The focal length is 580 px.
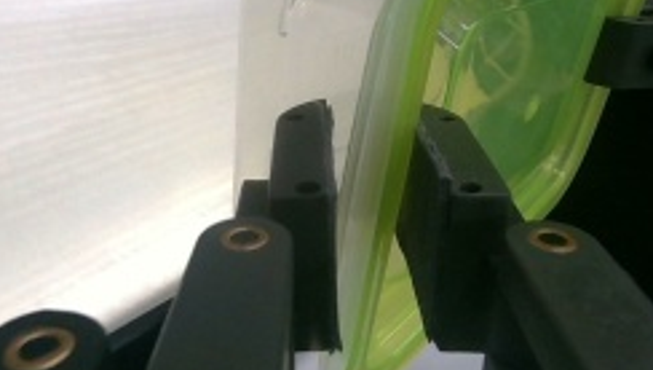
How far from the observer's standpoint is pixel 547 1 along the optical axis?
17.8 centimetres

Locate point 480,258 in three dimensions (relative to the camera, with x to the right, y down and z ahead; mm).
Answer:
(23, 11, 87)

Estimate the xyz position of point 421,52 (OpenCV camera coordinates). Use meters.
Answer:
(0.016, -0.022, 0.097)

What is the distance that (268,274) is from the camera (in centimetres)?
7.1

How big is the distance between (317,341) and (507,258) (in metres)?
0.03

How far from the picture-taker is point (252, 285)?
69 mm

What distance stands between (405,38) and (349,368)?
76 mm

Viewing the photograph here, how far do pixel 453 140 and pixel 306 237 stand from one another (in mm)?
33

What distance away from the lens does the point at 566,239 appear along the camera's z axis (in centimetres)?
7.9

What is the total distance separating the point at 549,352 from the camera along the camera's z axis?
0.212 ft

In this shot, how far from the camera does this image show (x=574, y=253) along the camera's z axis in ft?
0.25

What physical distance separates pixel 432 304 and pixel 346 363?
1.89 inches

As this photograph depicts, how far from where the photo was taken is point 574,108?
209mm

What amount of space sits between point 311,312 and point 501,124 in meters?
0.13

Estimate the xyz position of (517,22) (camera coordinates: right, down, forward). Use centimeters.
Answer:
(6.0, -5.1, 18.0)

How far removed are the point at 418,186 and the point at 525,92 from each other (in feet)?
0.38

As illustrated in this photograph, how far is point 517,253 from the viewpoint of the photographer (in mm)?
77

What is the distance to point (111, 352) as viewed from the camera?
0.06 metres
